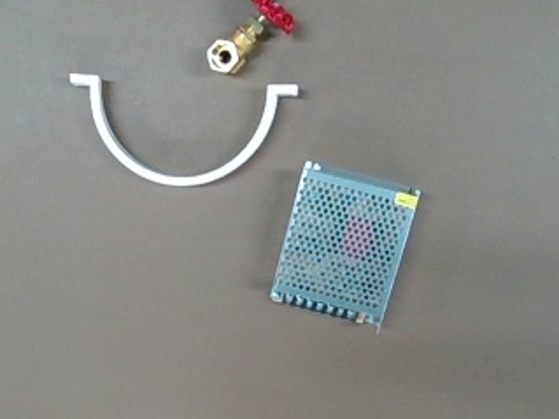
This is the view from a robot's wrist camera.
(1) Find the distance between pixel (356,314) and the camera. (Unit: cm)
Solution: Approximately 60.5 centimeters
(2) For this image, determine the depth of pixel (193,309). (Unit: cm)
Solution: Approximately 63.2 centimeters
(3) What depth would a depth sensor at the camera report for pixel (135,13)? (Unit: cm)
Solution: Approximately 60.8 centimeters
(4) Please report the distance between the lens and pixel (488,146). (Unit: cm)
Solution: Approximately 61.7 centimeters
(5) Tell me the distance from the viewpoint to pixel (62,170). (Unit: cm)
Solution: Approximately 62.1 centimeters
